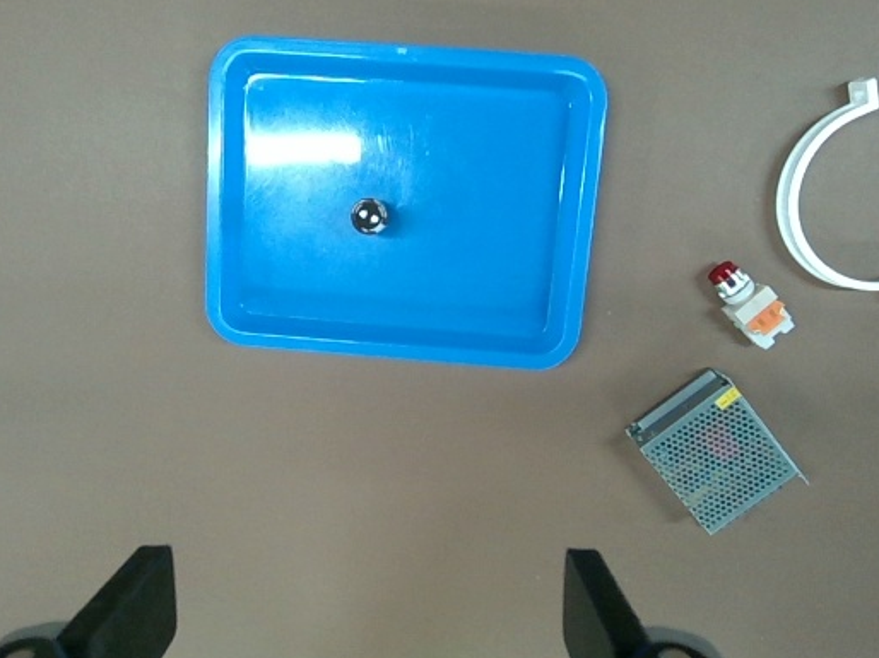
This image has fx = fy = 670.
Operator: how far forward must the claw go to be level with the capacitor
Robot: Looks like 39.7 cm.
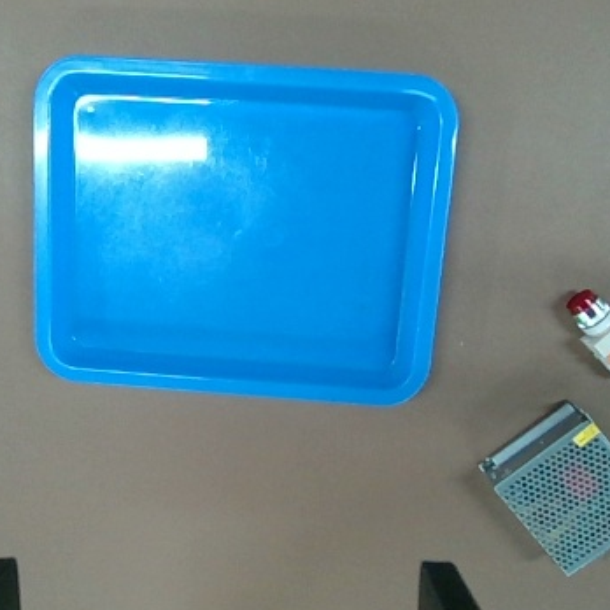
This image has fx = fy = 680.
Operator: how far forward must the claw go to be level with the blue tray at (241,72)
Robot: Looks like 37.6 cm.
